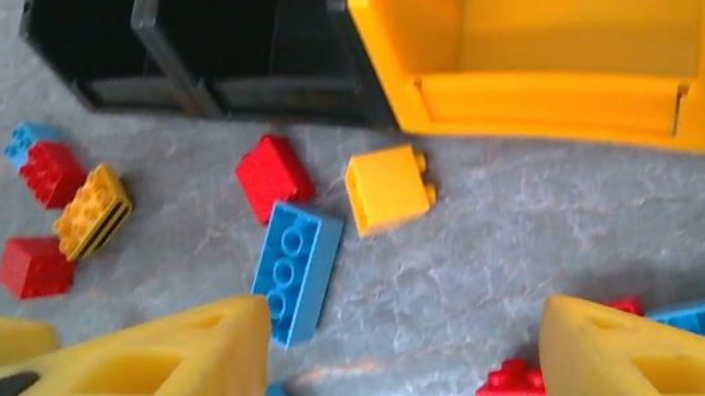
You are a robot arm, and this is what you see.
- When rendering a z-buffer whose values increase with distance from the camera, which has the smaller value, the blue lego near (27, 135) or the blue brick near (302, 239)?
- the blue brick
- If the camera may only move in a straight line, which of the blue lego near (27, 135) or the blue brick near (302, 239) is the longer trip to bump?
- the blue lego
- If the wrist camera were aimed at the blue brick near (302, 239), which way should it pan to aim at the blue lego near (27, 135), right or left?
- left
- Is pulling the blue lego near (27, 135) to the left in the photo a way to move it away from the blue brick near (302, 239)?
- yes
